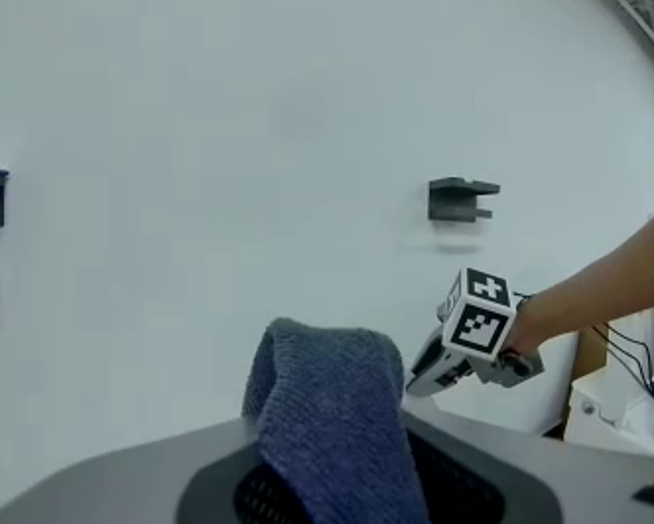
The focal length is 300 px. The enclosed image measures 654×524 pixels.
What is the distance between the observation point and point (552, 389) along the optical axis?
1012 millimetres

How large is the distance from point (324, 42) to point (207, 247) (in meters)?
0.53

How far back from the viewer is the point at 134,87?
1.627 feet

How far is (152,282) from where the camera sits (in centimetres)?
55.3

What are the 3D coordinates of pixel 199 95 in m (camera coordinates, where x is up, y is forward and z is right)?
(0.334, 0.540, -0.262)

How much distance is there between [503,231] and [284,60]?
2.520 feet

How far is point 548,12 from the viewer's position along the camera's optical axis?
82.5 cm

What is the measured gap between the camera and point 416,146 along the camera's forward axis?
0.70 metres

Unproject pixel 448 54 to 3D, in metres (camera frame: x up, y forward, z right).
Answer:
(0.599, 0.701, 0.333)

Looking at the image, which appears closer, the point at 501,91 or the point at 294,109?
the point at 294,109

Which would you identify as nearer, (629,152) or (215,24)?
(215,24)

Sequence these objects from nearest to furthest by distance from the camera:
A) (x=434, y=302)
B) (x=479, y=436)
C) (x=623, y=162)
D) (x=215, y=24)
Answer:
(x=479, y=436) → (x=215, y=24) → (x=434, y=302) → (x=623, y=162)

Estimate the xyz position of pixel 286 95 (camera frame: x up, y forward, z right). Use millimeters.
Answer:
(358, 593, -92)

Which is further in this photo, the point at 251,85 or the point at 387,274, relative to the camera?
the point at 387,274

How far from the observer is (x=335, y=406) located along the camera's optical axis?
0.255ft

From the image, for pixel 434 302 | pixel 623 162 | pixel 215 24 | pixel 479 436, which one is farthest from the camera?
pixel 623 162

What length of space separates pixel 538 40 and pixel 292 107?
3.424ft

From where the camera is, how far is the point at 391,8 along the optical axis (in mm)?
637

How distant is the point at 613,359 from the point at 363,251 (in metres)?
0.79

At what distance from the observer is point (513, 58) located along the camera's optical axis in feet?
2.55

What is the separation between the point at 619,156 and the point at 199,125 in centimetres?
183.1

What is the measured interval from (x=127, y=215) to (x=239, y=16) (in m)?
0.48

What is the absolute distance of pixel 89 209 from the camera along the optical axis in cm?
49.8
